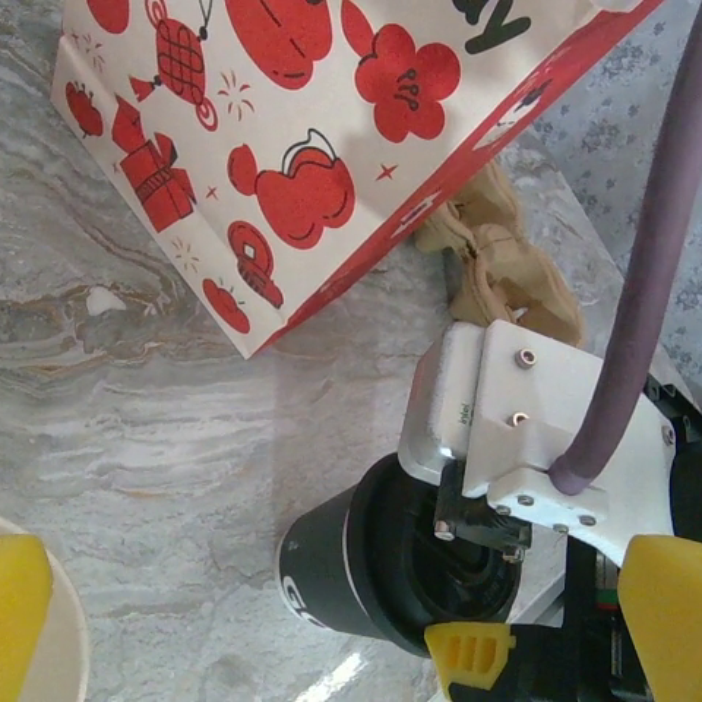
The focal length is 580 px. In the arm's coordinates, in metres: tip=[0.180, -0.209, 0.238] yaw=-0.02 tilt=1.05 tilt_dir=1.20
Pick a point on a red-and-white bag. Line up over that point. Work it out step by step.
Red-and-white bag: pixel (281, 138)
Where the gripper would land: (87, 631)
Offset right in the image ≈ 0.019 m
Offset up in the image ≈ 0.189 m
Image right, in the arm's axes = (cos(yaw), sin(yaw)) = (cos(-0.02), sin(-0.02)) = (1.000, -0.020)
Image up, in the arm's axes = (-sin(yaw), cos(yaw)) = (0.020, 1.000)
Move = offset right * image right + offset up * image up = 0.019 * (1.000, -0.020) + 0.189 * (0.020, 1.000) = (0.023, 0.189) m
Target = tip + move = (0.180, -0.209) + (0.023, 0.189) = (0.203, -0.020) m
Length of the move = sqrt(0.023^2 + 0.189^2) = 0.190 m
Lined up before moving (within 0.02 m)? 0.190 >= 0.02, so no
